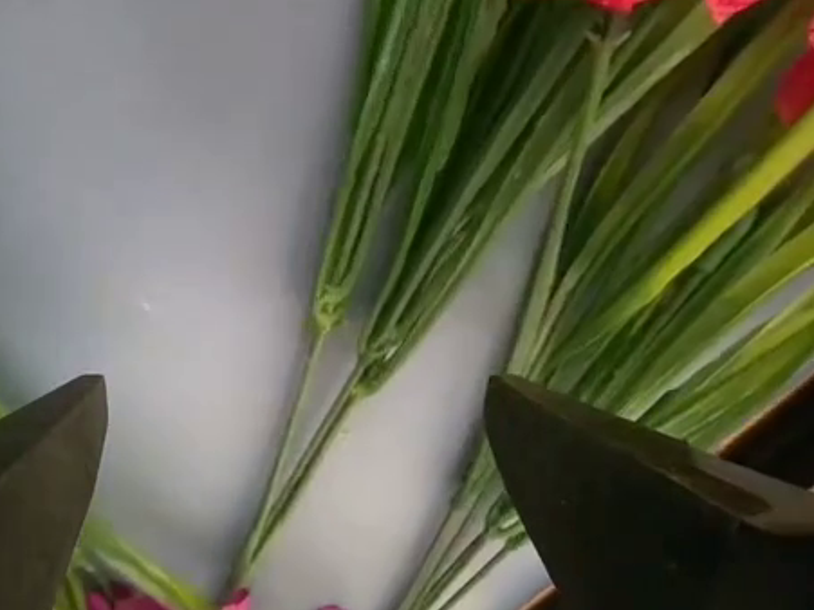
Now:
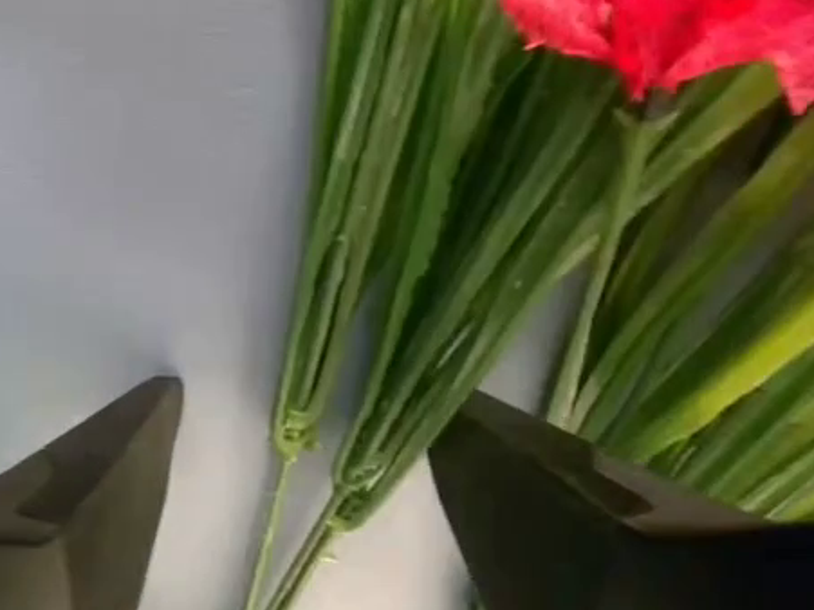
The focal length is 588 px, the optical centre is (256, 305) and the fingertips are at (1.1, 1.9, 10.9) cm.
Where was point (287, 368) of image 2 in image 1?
[327, 250]
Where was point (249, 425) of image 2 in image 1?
[291, 303]
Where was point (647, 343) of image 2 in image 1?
[618, 237]
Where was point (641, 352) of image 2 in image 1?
[614, 244]
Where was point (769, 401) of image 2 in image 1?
[708, 276]
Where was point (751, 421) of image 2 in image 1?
[697, 295]
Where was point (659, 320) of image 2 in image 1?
[629, 216]
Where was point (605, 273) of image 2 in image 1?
[576, 178]
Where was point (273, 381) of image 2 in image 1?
[314, 263]
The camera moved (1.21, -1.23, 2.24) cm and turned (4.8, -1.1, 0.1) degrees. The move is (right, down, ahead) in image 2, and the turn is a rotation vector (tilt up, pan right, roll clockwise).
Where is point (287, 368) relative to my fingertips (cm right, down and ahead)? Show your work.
Match in image 1: (327, 250)
Lens distortion: small
Without the rotation = (327, 250) rotated by (-4.8, 1.1, -0.1) degrees = (338, 299)
Disparity in y = 299 - 368 = -69 px
Pixels from centre = 299 - 305 = -6 px
Depth = (focal length · move down - pixels from centre · move ahead) / disparity = (588 · (-1.23) - (-6) · 2.24) / (-69) = (-723.24 - (-13.44)) / (-69) = -709.8 / (-69) = 10.3 cm
Right of the camera = (x - centre x) · depth / focal length = (287 - 256) · 10.3 / 588 = 0.5 cm
Down from the camera = (y - centre y) · depth / focal length = (368 - 305) · 10.3 / 588 = 1.1 cm
From the fingertips = (right, down, depth) - fingertips = (0.5, 1.1, 10.3) - (1.1, 1.9, 10.9) = (-0.6, -0.8, -0.6) cm
Would the fingertips close on that exact spot? yes
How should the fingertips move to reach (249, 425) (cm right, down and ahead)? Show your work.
Match in image 1: (291, 303)
Lens distortion: small
Without the rotation = (291, 303) rotated by (-4.8, 1.1, -0.1) degrees = (303, 352)
Disparity in y = 352 - 425 = -73 px
Pixels from centre = 352 - 305 = 47 px
Depth = (focal length · move down - pixels from centre · move ahead) / disparity = (588 · (-1.23) - 47 · 2.24) / (-73) = (-723.24 - 105.28) / (-73) = -828.52 / (-73) = 11.3 cm
Right of the camera = (x - centre x) · depth / focal length = (249 - 256) · 11.3 / 588 = -0.1 cm
Down from the camera = (y - centre y) · depth / focal length = (425 - 305) · 11.3 / 588 = 2.3 cm
From the fingertips = (right, down, depth) - fingertips = (-0.1, 2.3, 11.3) - (1.1, 1.9, 10.9) = (-1.2, 0.4, 0.4) cm
Would the fingertips close on that exact spot? yes
